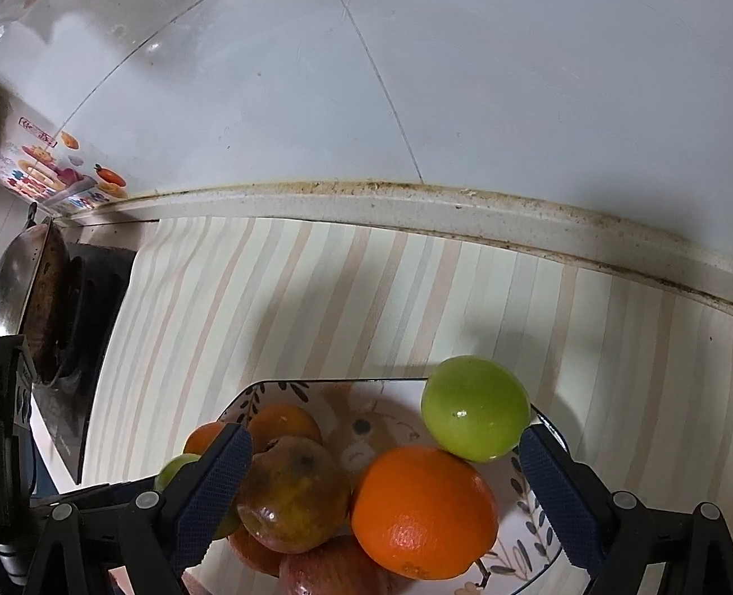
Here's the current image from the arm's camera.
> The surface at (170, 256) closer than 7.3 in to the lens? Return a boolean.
false
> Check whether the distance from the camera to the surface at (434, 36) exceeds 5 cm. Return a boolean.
true
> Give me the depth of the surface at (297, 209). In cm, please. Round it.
32 cm
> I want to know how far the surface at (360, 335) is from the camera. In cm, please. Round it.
27 cm
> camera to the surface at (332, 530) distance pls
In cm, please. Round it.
15 cm
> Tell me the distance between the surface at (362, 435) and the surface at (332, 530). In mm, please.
88 mm
